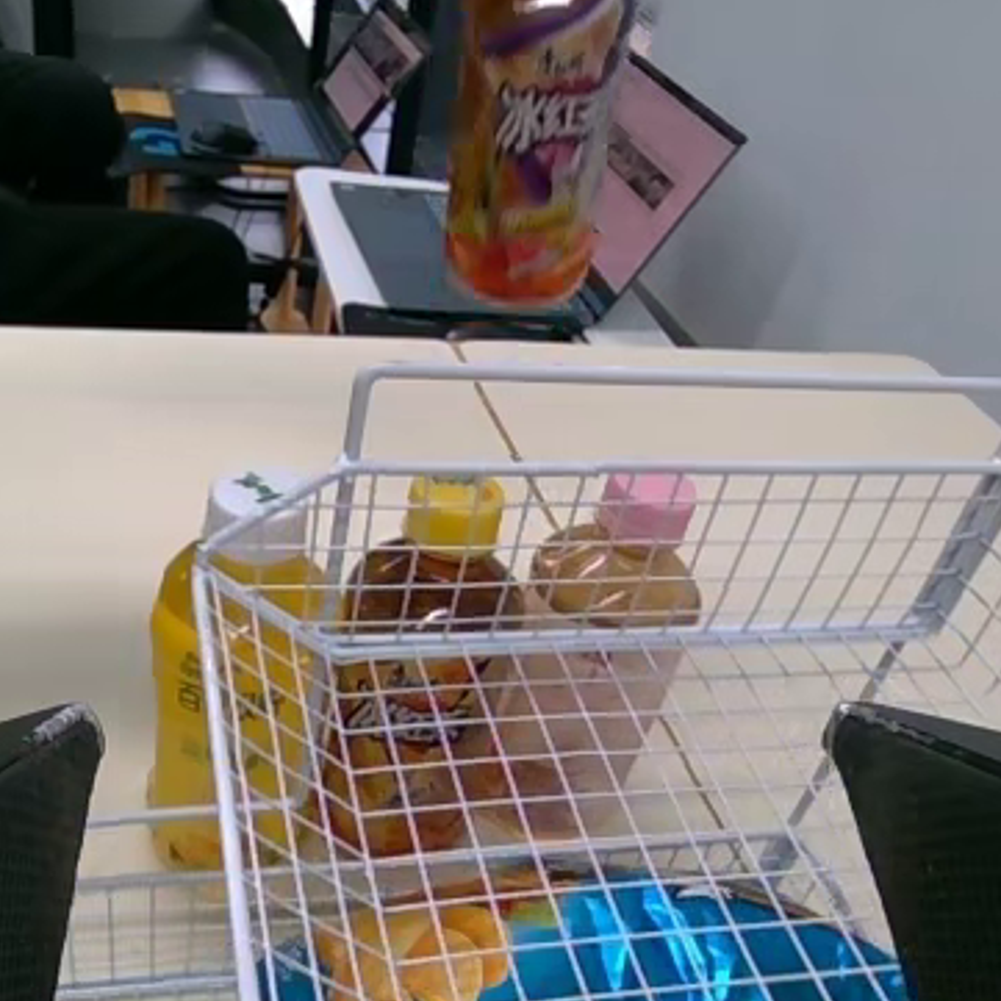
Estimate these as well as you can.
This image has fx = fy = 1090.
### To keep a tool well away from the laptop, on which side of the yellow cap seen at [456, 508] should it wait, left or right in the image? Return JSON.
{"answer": "left"}

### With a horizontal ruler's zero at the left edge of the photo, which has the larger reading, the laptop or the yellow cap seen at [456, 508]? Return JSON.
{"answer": "the laptop"}

